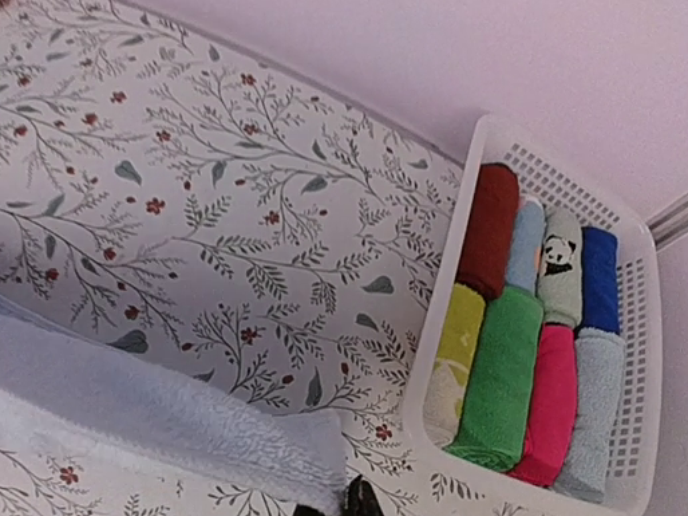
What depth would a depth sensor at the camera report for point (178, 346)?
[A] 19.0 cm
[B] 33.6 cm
B

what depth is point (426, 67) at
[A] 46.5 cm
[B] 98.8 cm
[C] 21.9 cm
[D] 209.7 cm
A

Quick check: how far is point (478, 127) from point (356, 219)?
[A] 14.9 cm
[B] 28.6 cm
A

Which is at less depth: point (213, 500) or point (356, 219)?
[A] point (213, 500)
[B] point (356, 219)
A

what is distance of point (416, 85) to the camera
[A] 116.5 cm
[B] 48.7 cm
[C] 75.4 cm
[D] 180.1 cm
B

